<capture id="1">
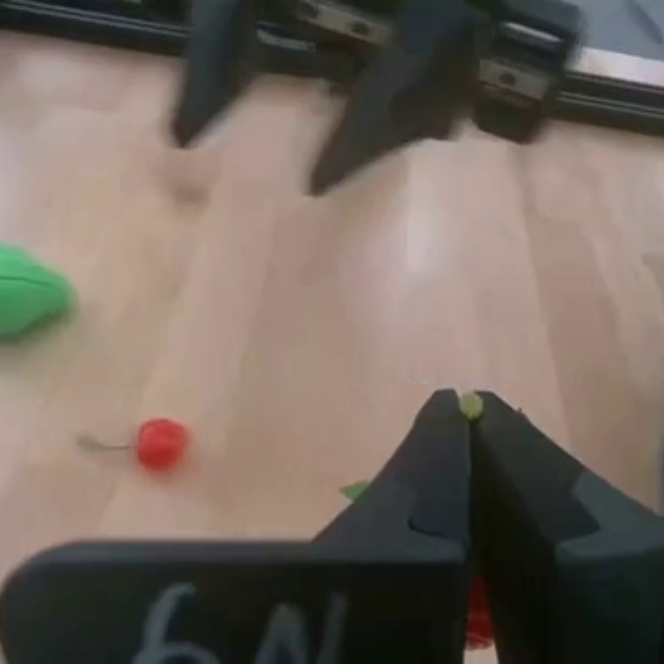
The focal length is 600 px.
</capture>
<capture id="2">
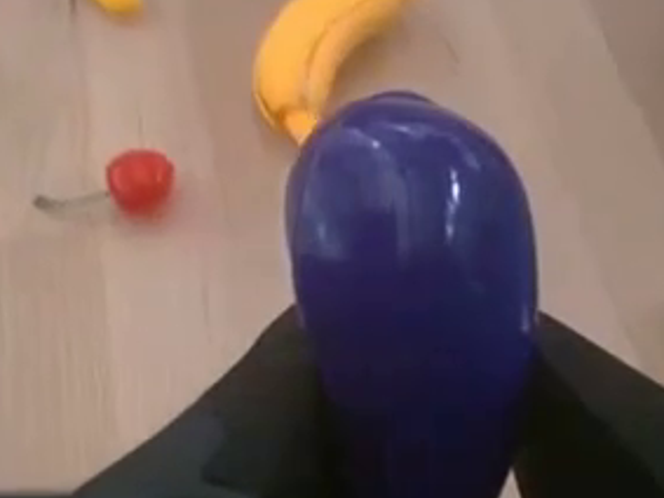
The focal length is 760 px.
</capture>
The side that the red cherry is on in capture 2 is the left.
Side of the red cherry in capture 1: left.
